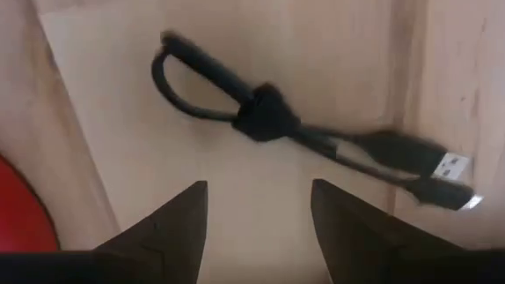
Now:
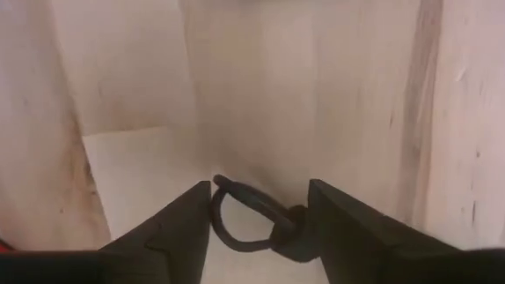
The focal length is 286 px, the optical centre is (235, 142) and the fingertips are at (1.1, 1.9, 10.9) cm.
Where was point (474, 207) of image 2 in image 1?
[477, 97]
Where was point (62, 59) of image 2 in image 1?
out of view
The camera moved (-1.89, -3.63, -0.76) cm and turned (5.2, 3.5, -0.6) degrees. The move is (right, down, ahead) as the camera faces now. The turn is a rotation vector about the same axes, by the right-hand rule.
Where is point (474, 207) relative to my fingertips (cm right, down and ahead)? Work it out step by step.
Same point in image 1: (477, 97)
Lens distortion: small
With the camera's turn undone = (477, 97) rotated by (-5.2, -3.5, 0.6) degrees = (447, 127)
Disparity in y = 127 - 207 = -80 px
Pixels from centre = 127 - 142 = -15 px
Depth = (focal length * move down - pixels from centre * move ahead) / disparity = (286 * (-3.63) - (-15) * (-0.76)) / (-80) = (-1038.18 - 11.4) / (-80) = -1049.58 / (-80) = 13.1 cm
Right of the camera: about 11.1 cm
Down from the camera: about 3.0 cm
Offset = (right, down, depth) - fingertips = (11.1, 3.0, 13.1) - (1.1, 1.9, 10.9) = (10.0, 1.1, 2.2) cm
Between the fingers? no
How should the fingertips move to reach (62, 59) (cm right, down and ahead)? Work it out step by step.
Same point in image 1: out of view, so can't triangulate
Estimated depth: about 10.3 cm
Right of the camera = (x - centre x) * depth / focal length = (62 - 235) * 10.3 / 286 = -6.2 cm
Down from the camera = (y - centre y) * depth / focal length = (59 - 142) * 10.3 / 286 = -3.0 cm
Offset = (right, down, depth) - fingertips = (-6.2, -3.0, 10.3) - (1.1, 1.9, 10.9) = (-7.3, -4.9, -0.6) cm
Between the fingers? no
